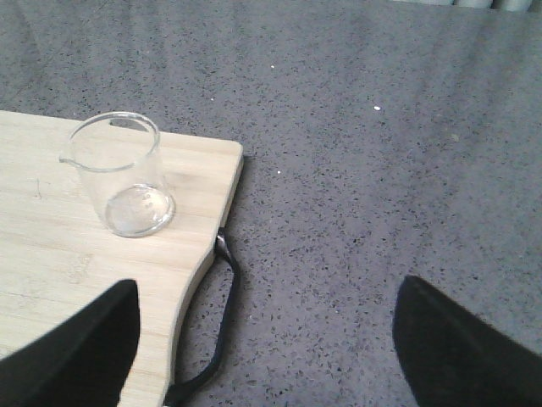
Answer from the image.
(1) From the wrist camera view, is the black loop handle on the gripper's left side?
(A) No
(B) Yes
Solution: (B)
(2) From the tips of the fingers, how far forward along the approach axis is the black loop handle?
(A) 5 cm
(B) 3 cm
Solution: (A)
